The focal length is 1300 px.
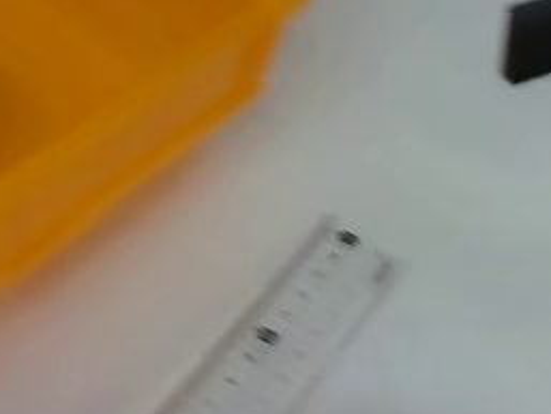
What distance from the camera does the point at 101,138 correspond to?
32.7cm

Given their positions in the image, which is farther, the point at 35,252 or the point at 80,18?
the point at 80,18

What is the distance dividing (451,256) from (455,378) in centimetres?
4.5

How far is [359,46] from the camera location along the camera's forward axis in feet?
1.502

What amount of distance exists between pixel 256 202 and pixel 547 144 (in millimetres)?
110

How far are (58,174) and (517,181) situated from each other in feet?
0.570

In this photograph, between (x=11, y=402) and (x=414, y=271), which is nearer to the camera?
(x=11, y=402)

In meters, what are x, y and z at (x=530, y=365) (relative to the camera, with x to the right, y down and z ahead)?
(0.075, 0.047, 0.382)

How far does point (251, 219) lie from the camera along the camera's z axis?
39.7 centimetres

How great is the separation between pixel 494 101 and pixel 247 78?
10.8cm

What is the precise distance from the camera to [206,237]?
1.279ft

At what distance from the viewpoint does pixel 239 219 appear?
15.61 inches

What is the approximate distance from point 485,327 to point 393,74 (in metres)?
0.107

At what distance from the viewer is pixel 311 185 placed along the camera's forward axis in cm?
41.1

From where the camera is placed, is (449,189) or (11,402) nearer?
(11,402)

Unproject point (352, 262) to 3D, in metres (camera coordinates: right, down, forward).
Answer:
(0.023, 0.017, 0.394)

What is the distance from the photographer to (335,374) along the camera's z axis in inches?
14.45

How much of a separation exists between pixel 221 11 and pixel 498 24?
0.454 feet

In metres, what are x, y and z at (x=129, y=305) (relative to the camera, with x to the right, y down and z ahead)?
(-0.041, 0.028, 0.369)

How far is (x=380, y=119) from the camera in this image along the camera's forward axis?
43.6 centimetres

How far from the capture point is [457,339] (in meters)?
0.383
